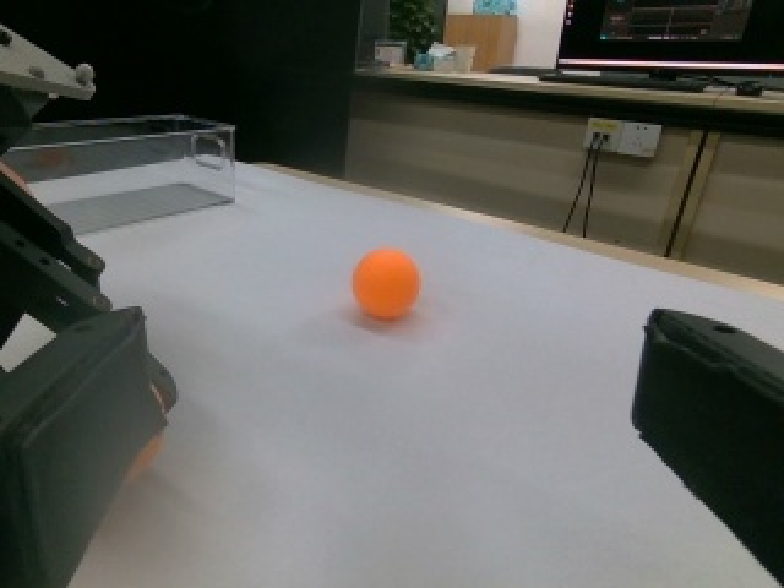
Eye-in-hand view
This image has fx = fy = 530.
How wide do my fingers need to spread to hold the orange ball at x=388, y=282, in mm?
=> Looks like 39 mm.
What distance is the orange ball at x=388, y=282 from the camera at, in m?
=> It's about 0.30 m away.
